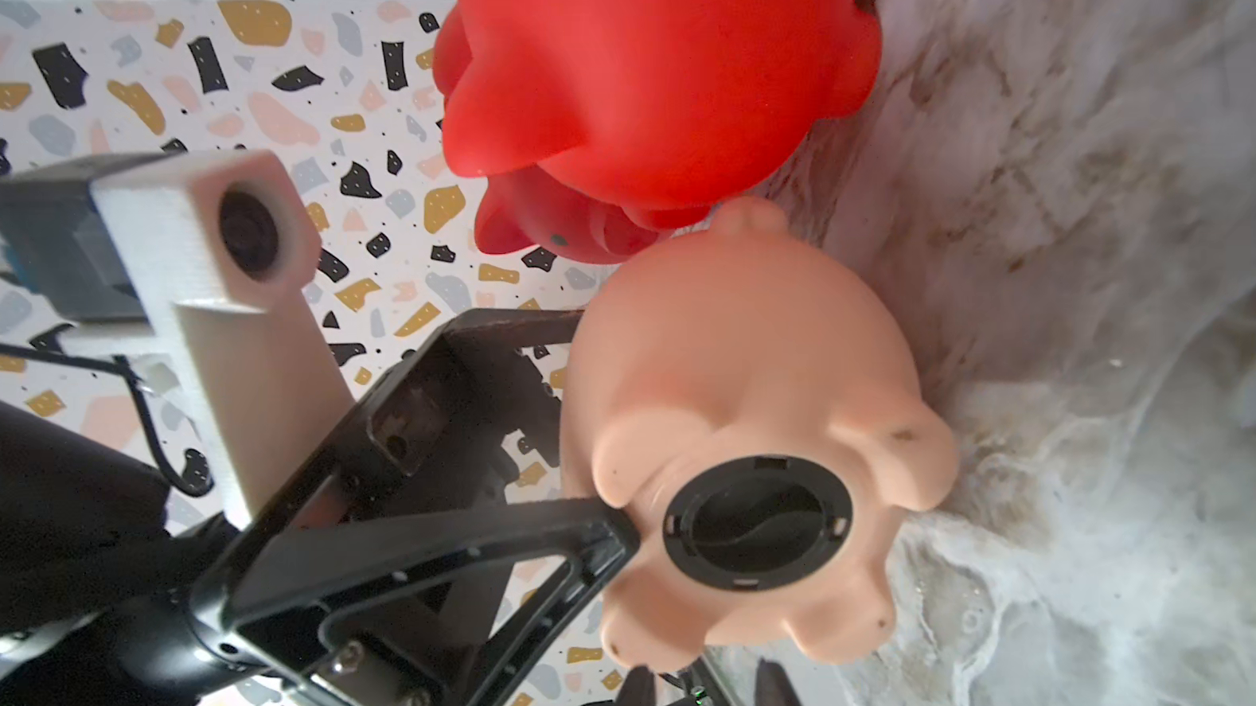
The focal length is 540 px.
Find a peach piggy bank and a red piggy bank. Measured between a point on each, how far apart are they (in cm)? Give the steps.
Peach piggy bank: pixel (750, 423), depth: about 10.6 cm
Red piggy bank: pixel (665, 41), depth: about 10.8 cm
Difference in the image plane: about 7.4 cm
Depth difference = 10.8 - 10.6 = 0.2 cm
Distance = sqrt(difference in the image plane^2 + depth difference^2) = sqrt(7.4^2 + 0.2^2) = 7.4 cm
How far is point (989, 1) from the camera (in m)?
0.112
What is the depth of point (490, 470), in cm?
20.8
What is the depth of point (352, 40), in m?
0.625
